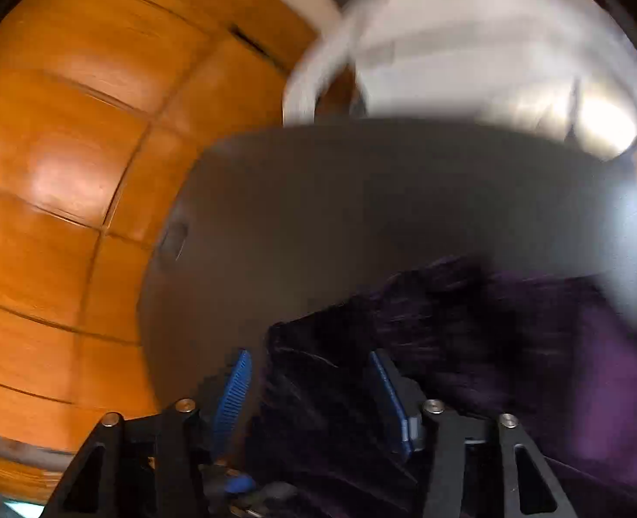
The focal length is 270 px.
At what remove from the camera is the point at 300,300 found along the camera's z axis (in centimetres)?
22.8

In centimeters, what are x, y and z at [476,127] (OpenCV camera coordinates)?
(11.9, -10.1, 15.7)

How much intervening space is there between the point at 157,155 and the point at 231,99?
0.31m

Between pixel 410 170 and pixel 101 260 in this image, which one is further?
pixel 101 260

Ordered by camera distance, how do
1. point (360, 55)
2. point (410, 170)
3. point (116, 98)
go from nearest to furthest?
point (410, 170) < point (360, 55) < point (116, 98)

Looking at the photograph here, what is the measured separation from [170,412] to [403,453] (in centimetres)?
7.5

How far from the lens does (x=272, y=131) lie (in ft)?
1.20

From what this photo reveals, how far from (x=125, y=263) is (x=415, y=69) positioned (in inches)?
34.64

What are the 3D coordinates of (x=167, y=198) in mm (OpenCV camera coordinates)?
(-468, -196, 724)

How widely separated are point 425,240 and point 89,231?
843mm

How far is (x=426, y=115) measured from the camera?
0.629ft

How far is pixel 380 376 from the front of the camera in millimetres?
92

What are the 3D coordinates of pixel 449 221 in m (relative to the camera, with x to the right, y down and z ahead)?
(0.086, -0.026, 0.160)

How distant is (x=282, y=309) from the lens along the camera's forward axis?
0.24 metres

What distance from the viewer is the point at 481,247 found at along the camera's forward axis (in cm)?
14.1

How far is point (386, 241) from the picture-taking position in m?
0.19

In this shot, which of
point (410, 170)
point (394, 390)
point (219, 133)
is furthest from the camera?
point (219, 133)

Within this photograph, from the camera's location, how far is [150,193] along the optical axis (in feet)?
2.23

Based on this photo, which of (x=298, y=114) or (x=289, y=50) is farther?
(x=289, y=50)

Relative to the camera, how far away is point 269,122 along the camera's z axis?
2.879 feet

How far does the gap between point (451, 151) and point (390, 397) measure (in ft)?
0.57

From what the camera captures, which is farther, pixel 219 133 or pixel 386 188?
pixel 219 133

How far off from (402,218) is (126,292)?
2.792 ft
